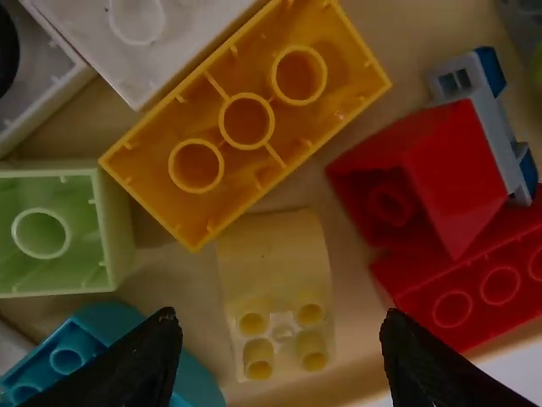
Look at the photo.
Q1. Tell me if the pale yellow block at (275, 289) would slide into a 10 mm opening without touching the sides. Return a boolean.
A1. False

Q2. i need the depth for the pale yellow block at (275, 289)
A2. About 96 mm

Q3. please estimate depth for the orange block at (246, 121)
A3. About 84 mm

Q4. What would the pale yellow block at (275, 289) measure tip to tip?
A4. About 52 mm

